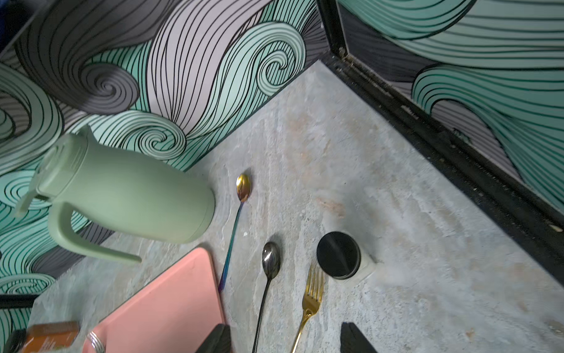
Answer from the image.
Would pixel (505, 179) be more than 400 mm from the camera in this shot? No.
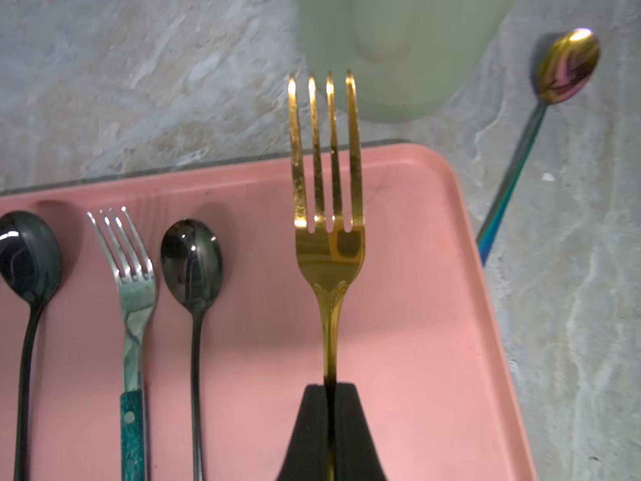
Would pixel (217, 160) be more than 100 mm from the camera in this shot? Yes.
